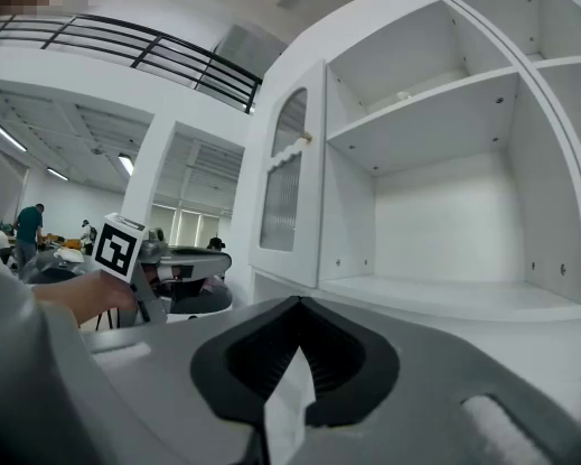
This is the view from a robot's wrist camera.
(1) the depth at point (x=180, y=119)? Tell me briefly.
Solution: 1206 millimeters.
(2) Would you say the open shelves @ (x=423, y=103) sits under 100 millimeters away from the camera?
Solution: no
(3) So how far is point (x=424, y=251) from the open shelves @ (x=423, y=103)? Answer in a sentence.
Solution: I get 331 millimeters.
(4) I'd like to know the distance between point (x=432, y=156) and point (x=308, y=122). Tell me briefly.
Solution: 323 millimeters or so.
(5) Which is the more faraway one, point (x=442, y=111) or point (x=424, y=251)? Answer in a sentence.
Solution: Point (x=424, y=251) lies farther out.
